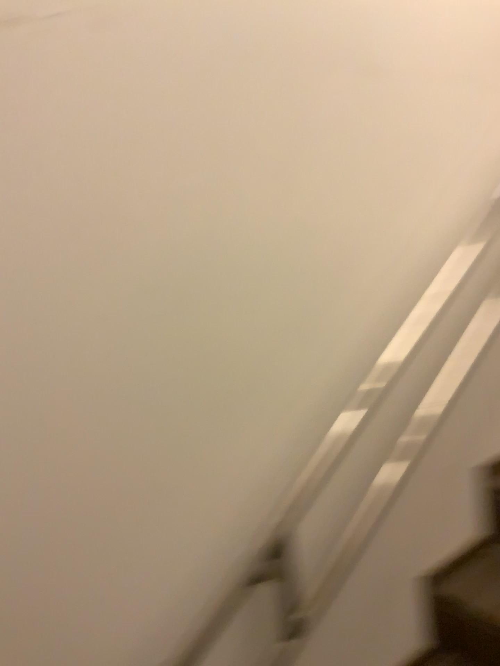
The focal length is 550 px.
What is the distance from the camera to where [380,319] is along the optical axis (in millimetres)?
1200

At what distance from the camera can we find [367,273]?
117 cm

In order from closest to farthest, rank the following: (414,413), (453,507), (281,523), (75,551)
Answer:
1. (75,551)
2. (281,523)
3. (414,413)
4. (453,507)

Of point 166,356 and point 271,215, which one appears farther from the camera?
point 271,215

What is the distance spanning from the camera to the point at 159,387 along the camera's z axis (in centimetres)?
90

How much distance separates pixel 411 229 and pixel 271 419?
55 centimetres

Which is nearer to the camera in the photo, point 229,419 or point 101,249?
point 101,249

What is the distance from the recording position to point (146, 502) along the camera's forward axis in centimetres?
90

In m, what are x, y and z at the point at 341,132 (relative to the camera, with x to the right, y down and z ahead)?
(0.19, -0.39, 1.12)

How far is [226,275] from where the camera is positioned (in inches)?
38.2

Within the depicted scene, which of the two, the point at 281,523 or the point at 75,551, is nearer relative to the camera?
the point at 75,551

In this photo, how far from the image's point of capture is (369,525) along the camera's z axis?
1.20 meters

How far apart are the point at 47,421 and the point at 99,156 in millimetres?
402

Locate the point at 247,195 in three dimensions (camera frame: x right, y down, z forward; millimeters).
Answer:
(-3, -234, 990)

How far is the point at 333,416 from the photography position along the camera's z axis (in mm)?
1136

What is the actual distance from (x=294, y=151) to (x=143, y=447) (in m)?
0.61

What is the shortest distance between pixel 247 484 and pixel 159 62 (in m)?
0.74

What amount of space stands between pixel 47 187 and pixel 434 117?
92cm

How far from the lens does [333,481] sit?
44.9 inches

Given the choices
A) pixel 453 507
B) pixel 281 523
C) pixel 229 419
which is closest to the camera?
pixel 229 419

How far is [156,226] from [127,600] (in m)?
0.61

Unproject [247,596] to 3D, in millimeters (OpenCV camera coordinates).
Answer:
(-3, 502, 1028)

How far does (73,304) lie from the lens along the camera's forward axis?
2.70 feet
